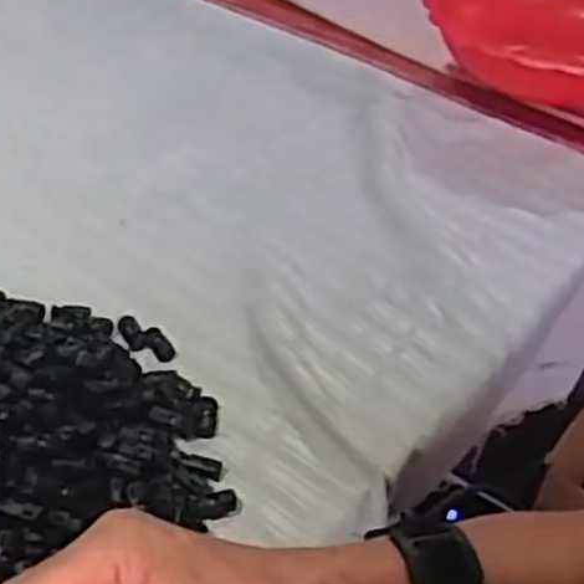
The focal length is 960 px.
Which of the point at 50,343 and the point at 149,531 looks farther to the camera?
the point at 50,343

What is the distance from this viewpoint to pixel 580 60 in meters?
0.947

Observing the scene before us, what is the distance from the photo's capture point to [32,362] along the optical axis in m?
0.592

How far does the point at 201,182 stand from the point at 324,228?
126 millimetres

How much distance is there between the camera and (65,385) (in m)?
0.568

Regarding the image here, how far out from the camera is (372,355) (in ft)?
2.127

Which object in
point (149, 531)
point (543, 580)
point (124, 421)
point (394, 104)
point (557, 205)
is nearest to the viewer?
point (149, 531)

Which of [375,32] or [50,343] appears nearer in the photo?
[50,343]

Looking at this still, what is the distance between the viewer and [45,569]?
0.349 meters

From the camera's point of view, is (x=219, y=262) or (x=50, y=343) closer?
(x=50, y=343)

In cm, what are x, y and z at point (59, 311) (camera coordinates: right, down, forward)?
(-16.0, 1.3, 65.7)

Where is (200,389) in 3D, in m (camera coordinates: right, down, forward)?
(-0.059, 0.062, 0.616)

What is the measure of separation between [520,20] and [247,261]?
420 millimetres

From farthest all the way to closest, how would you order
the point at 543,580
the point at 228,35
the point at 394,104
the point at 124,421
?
the point at 228,35
the point at 394,104
the point at 124,421
the point at 543,580

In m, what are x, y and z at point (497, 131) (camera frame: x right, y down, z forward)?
(0.186, -0.145, 0.858)

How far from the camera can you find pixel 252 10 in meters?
1.063

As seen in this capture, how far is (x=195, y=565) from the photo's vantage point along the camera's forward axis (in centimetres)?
35.5

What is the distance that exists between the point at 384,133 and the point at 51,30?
389 millimetres

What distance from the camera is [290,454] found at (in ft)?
1.922

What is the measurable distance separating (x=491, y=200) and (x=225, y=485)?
1.153 feet

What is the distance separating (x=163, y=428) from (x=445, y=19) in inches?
19.70

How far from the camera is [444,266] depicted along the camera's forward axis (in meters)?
0.714

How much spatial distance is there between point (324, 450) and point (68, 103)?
0.455 metres
